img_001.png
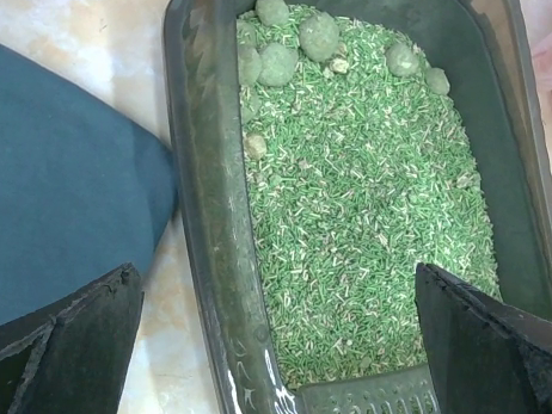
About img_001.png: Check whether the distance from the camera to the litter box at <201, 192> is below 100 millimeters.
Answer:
no
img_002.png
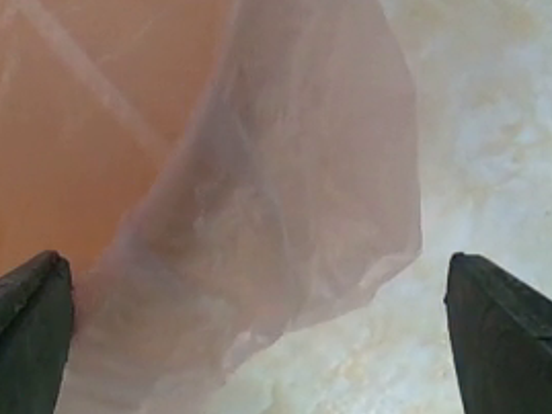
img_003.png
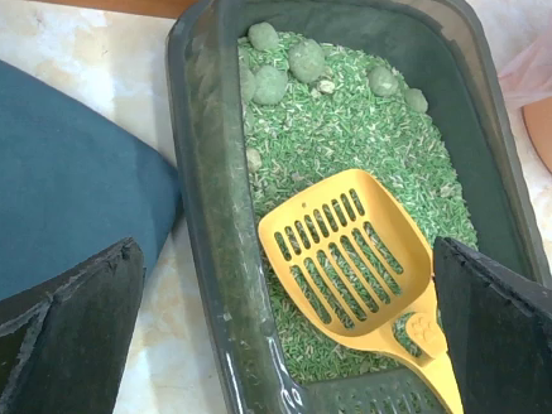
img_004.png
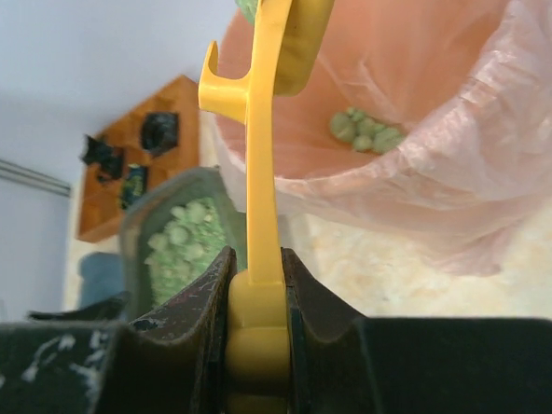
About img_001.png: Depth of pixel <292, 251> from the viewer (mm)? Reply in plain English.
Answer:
About 310 millimeters from the camera.
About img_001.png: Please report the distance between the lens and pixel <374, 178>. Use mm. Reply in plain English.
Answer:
About 349 millimeters from the camera.
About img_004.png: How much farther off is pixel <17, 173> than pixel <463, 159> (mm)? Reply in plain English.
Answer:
It's 732 millimeters farther away.
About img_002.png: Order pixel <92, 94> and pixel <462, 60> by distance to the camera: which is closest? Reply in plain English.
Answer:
Pixel <92, 94> sits closer.
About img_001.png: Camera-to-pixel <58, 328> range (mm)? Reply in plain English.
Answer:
Maybe 94 millimeters.
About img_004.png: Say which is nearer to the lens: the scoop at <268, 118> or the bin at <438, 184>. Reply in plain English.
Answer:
The scoop is in front.
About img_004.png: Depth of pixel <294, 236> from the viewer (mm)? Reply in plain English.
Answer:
Maybe 523 millimeters.
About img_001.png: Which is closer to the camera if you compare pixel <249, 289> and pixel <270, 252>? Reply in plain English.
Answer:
Pixel <249, 289> sits closer.
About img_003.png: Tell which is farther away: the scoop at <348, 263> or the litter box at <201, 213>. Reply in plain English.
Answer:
It would be the scoop.
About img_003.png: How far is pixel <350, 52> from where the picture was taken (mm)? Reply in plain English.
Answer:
Roughly 440 millimeters from the viewpoint.
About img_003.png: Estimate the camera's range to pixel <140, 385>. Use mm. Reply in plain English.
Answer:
About 320 millimeters from the camera.
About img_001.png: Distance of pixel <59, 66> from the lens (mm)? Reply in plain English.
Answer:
323 millimeters from the camera.
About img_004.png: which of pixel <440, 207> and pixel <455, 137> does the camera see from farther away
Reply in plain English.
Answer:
I think pixel <440, 207>.
